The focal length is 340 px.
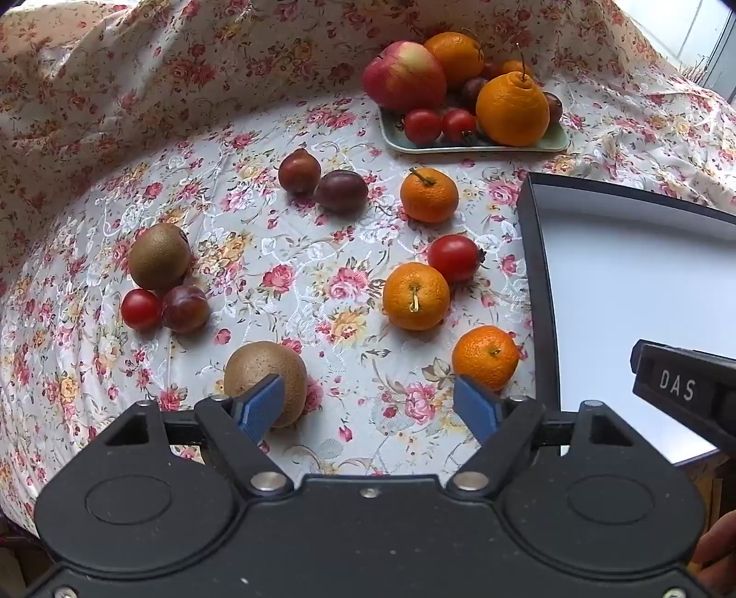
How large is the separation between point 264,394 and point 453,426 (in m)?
0.13

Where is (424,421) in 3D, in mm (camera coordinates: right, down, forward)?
(33, 76, 204)

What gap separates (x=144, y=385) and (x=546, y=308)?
0.29 metres

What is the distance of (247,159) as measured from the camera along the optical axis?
0.30 meters

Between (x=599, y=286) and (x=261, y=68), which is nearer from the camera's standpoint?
(x=599, y=286)

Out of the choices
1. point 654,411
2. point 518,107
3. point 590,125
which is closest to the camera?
point 654,411

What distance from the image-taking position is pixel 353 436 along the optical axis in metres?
0.20

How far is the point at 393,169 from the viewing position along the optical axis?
0.924 ft

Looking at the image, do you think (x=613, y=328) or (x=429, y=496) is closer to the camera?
(x=429, y=496)

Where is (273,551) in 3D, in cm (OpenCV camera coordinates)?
(-1.5, 4.0, 4.2)

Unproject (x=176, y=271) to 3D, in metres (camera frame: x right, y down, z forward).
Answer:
(-0.154, -0.022, 0.241)

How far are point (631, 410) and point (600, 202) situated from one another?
0.542 ft

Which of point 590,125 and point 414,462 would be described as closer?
point 414,462

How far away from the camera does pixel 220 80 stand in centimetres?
30.4

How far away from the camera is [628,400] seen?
0.19 m

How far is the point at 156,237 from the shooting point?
226mm

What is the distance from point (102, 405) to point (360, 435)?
22.6 centimetres

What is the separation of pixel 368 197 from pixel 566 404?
217 millimetres

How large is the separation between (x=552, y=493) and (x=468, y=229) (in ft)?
0.73

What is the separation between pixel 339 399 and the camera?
214 mm

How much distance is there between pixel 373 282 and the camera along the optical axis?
24.1 cm

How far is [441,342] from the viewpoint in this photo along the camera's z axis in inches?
8.74

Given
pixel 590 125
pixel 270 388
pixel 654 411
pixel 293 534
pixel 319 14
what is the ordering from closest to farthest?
pixel 293 534
pixel 270 388
pixel 654 411
pixel 319 14
pixel 590 125
